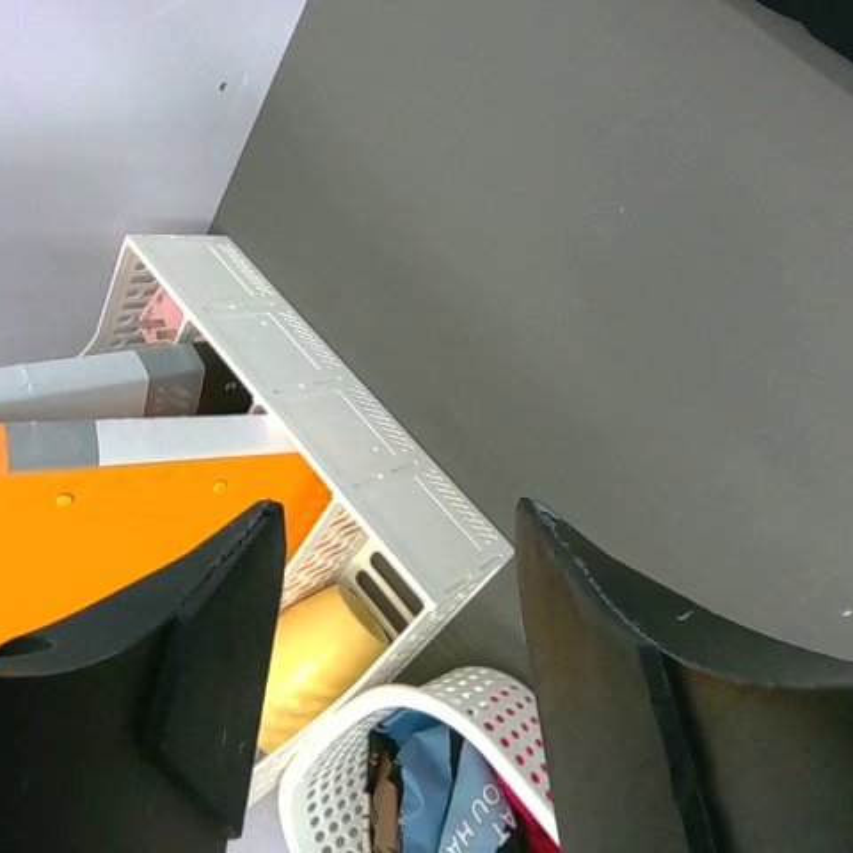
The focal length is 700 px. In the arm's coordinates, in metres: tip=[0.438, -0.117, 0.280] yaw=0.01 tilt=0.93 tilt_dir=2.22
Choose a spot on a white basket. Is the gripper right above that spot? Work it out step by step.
White basket: pixel (477, 701)
Spot straight below the gripper: (724, 396)
Error right in the image ~ -0.110 m
Error up in the image ~ -0.183 m
Image right, in the arm's axes = (cos(yaw), sin(yaw)) = (cos(0.01), sin(0.01)) = (1.000, 0.010)
Image up, in the arm's axes = (-sin(yaw), cos(yaw)) = (-0.010, 1.000)
Move = error right * image right + error up * image up = -0.110 * (1.000, 0.010) + (-0.183) * (-0.010, 1.000) = (-0.108, -0.184) m
Goal = tip + move = (0.438, -0.117) + (-0.108, -0.184) = (0.330, -0.301) m
Distance to move = sqrt((-0.108)**2 + (-0.184)**2) = 0.213 m
Lined up (within 0.02 m)? 0.213 >= 0.02, so no
